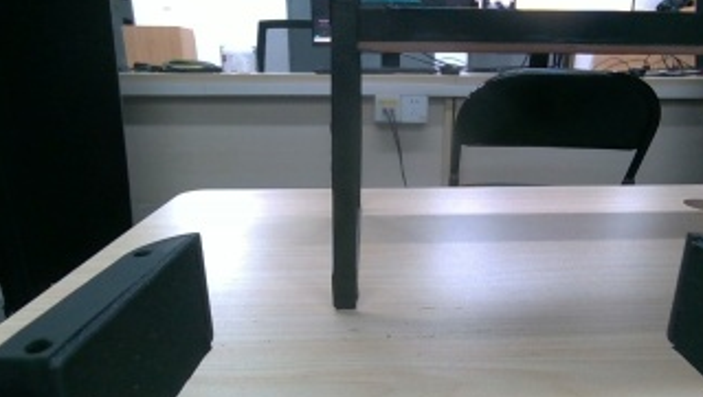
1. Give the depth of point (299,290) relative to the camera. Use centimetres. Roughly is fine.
31 cm
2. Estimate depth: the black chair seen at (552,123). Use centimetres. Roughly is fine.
100 cm
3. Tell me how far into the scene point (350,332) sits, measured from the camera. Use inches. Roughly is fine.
10 in
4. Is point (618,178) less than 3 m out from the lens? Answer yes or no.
yes
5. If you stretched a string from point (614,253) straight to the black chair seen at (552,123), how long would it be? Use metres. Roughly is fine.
0.72 m
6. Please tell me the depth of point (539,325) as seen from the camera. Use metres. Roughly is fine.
0.26 m
